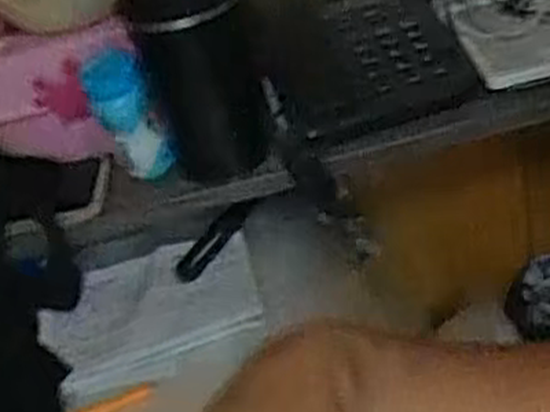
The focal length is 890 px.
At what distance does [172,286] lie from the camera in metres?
0.658

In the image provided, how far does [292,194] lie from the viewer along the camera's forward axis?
70.8cm

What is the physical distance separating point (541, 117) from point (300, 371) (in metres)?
0.478

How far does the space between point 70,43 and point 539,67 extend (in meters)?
0.363

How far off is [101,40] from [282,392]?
464mm

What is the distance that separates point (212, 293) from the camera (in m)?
0.639

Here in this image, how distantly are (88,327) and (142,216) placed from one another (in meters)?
0.105

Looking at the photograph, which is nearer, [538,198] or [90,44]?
[90,44]

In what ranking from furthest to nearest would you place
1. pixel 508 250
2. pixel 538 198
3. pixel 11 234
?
pixel 508 250, pixel 538 198, pixel 11 234

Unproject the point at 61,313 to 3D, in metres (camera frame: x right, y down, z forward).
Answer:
(-0.150, 0.075, 0.655)

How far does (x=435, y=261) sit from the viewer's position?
3.391 feet

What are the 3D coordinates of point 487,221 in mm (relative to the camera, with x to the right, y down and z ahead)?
(242, 18, 1003)

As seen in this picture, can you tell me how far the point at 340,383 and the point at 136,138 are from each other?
0.405 metres

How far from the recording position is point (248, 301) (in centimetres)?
61.9

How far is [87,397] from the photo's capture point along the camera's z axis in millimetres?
610

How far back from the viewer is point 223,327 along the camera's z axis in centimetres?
60.8

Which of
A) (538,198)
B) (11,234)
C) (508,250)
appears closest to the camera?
(11,234)

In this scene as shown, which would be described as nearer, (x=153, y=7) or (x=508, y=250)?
(x=153, y=7)

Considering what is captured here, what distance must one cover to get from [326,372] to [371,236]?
40.8 cm

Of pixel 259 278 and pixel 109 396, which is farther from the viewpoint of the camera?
pixel 259 278

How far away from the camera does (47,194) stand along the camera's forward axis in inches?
26.63

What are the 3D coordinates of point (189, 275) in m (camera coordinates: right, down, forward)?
(-0.062, 0.050, 0.661)

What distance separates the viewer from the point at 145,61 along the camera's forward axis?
64.4 centimetres
